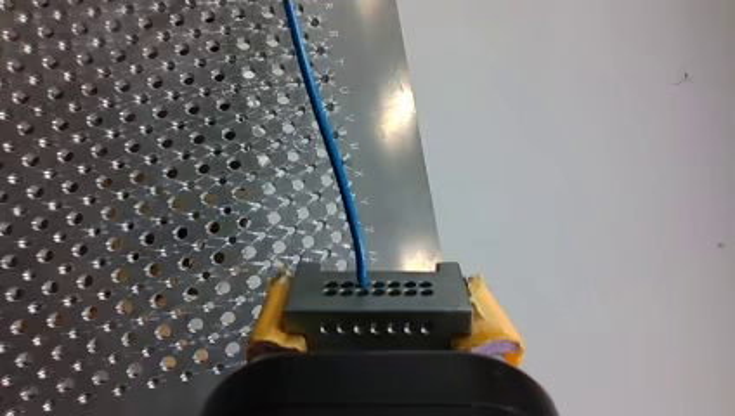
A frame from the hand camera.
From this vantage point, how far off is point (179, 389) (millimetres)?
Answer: 332 mm.
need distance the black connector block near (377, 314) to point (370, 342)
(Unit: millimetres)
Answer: 7 mm.
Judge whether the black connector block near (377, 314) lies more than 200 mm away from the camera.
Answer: No.
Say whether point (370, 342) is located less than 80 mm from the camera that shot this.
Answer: No.
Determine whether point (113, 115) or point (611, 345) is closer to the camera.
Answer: Point (113, 115).
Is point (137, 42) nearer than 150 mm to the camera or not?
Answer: No.
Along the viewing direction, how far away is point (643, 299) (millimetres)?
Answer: 442 mm.
